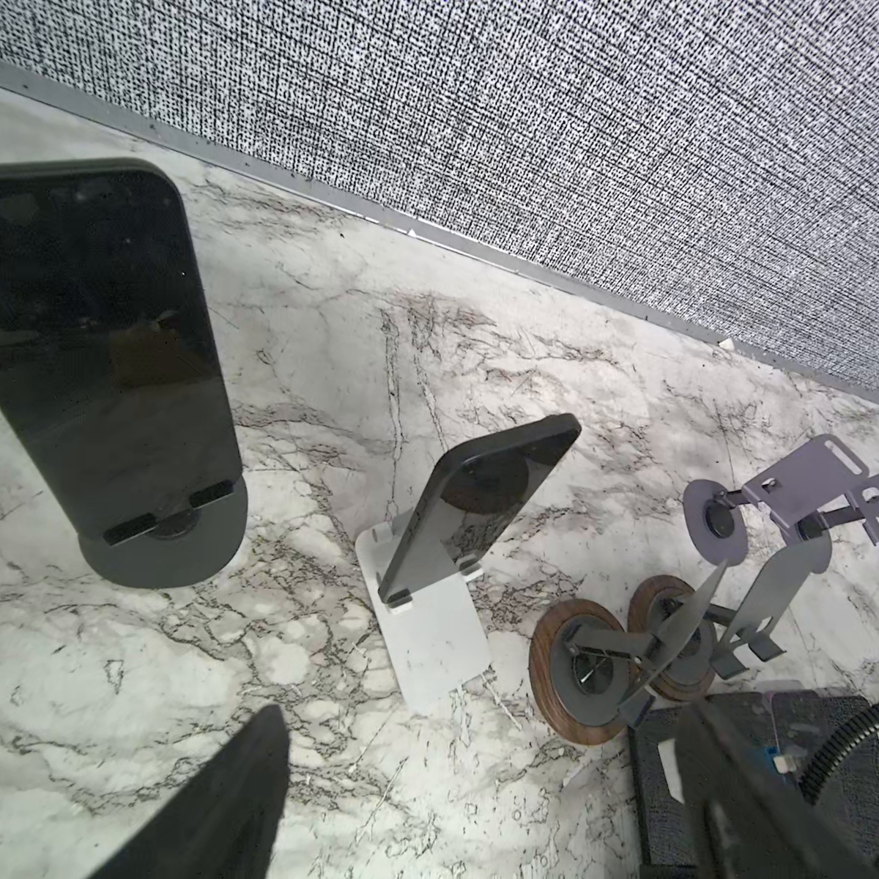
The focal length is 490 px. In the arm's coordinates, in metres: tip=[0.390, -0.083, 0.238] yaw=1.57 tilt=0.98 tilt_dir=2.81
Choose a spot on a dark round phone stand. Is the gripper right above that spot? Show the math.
Dark round phone stand: at (168, 548)
Where the gripper would land: (303, 712)
Error right in the image ≈ -0.085 m
Error up in the image ≈ 0.080 m
Image right, in the arm's axes = (cos(yaw), sin(yaw)) = (cos(1.57), sin(1.57)) = (0.001, 1.000)
Image up, in the arm's axes = (-sin(yaw), cos(yaw)) = (-1.000, 0.001)
Move = error right · image right + error up · image up = -0.085 · (0.001, 1.000) + 0.080 · (-1.000, 0.001) = (-0.080, -0.085) m
Target = tip + move = (0.390, -0.083) + (-0.080, -0.085) = (0.310, -0.168) m
Distance to move = √((-0.080)² + (-0.085)²) = 0.117 m
Lined up (within 0.02 m)? 0.117 ≥ 0.02, so no
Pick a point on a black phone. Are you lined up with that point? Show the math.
Black phone: at (62, 343)
Where the gripper would land: (303, 712)
Error right in the image ≈ -0.113 m
Error up in the image ≈ 0.110 m
Image right, in the arm's axes = (cos(yaw), sin(yaw)) = (cos(1.57), sin(1.57)) = (0.001, 1.000)
Image up, in the arm's axes = (-sin(yaw), cos(yaw)) = (-1.000, 0.001)
Move = error right · image right + error up · image up = -0.113 · (0.001, 1.000) + 0.110 · (-1.000, 0.001) = (-0.110, -0.113) m
Target = tip + move = (0.390, -0.083) + (-0.110, -0.113) = (0.280, -0.196) m
Distance to move = √((-0.110)² + (-0.113)²) = 0.158 m
Lined up (within 0.02 m)? 0.158 ≥ 0.02, so no
